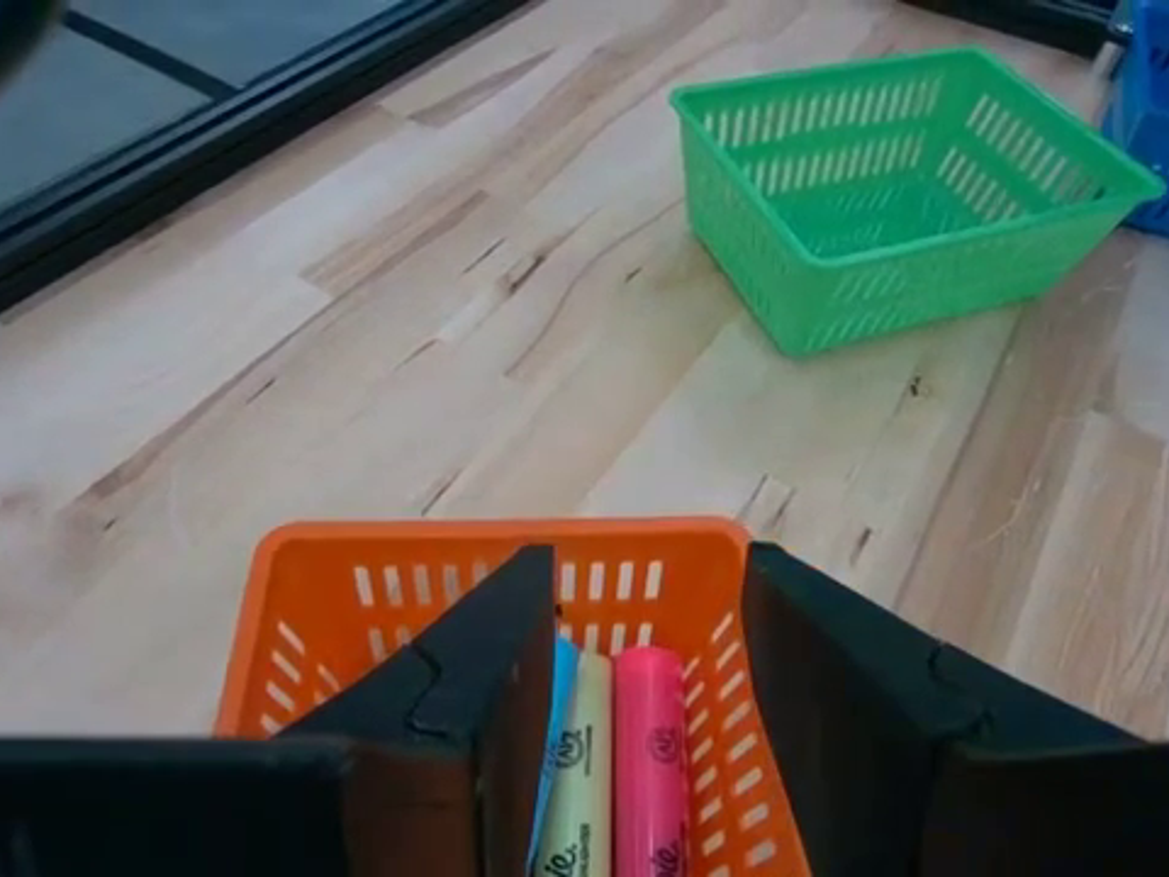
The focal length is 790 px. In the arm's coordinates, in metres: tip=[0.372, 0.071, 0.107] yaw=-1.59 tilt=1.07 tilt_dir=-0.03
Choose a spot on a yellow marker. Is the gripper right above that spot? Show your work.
Yellow marker: pixel (590, 768)
Going straight down, the gripper lands at: (620, 805)
Error right in the image ≈ -0.006 m
Error up in the image ≈ 0.008 m
Image right, in the arm's axes = (cos(yaw), sin(yaw)) = (cos(-1.59), sin(-1.59)) = (-0.019, -1.000)
Image up, in the arm's axes = (-sin(yaw), cos(yaw)) = (1.000, -0.019)
Move = error right × image right + error up × image up = -0.006 × (-0.019, -1.000) + 0.008 × (1.000, -0.019) = (0.008, 0.006) m
Goal = tip + move = (0.372, 0.071) + (0.008, 0.006) = (0.380, 0.077) m
Distance to move = √(0.008² + 0.006²) = 0.010 m
Lined up (within 0.02 m)? 0.010 < 0.02, so yes
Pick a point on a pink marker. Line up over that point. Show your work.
Pink marker: pixel (649, 768)
Going straight down, the gripper lands at: (620, 805)
Error right in the image ≈ 0.007 m
Error up in the image ≈ 0.008 m
Image right, in the arm's axes = (cos(yaw), sin(yaw)) = (cos(-1.59), sin(-1.59)) = (-0.019, -1.000)
Image up, in the arm's axes = (-sin(yaw), cos(yaw)) = (1.000, -0.019)
Move = error right × image right + error up × image up = 0.007 × (-0.019, -1.000) + 0.008 × (1.000, -0.019) = (0.008, -0.007) m
Goal = tip + move = (0.372, 0.071) + (0.008, -0.007) = (0.380, 0.064) m
Distance to move = √(0.008² + (-0.007)²) = 0.011 m
Lined up to begin with (within 0.02 m)? 0.011 < 0.02, so yes
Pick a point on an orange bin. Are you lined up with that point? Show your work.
Orange bin: pixel (308, 619)
Going straight down, the gripper lands at: (620, 805)
Error right in the image ≈ -0.073 m
Error up in the image ≈ 0.034 m
Image right, in the arm's axes = (cos(yaw), sin(yaw)) = (cos(-1.59), sin(-1.59)) = (-0.019, -1.000)
Image up, in the arm's axes = (-sin(yaw), cos(yaw)) = (1.000, -0.019)
Move = error right × image right + error up × image up = -0.073 × (-0.019, -1.000) + 0.034 × (1.000, -0.019) = (0.035, 0.072) m
Goal = tip + move = (0.372, 0.071) + (0.035, 0.072) = (0.407, 0.143) m
Distance to move = √(0.035² + 0.072²) = 0.080 m
Lined up (within 0.02 m)? 0.080 ≥ 0.02, so no
